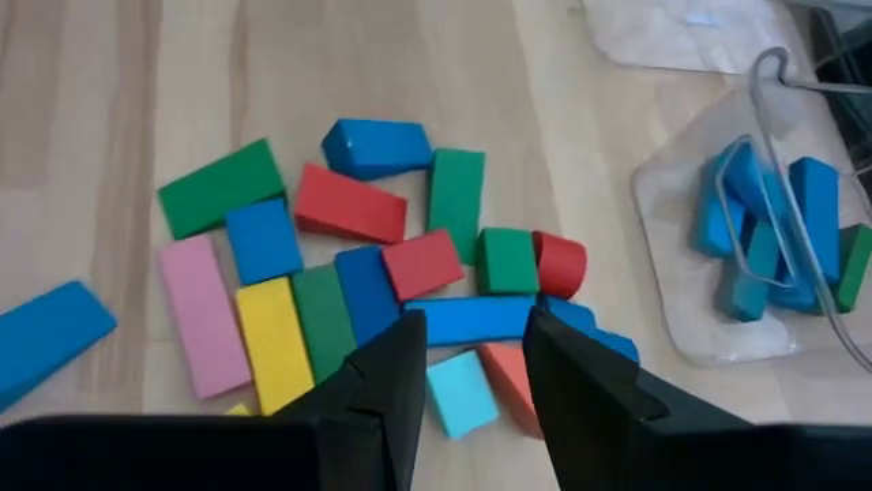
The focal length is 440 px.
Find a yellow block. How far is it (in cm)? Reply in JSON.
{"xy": [265, 299], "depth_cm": 21.7}
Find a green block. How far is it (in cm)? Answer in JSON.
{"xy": [237, 182], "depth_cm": 22.7}
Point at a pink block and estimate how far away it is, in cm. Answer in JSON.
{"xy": [188, 263], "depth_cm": 21.4}
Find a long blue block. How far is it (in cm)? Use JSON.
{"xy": [49, 328], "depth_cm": 19.3}
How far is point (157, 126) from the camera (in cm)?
24.2
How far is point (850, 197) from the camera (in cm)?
36.9
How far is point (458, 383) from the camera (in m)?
0.22
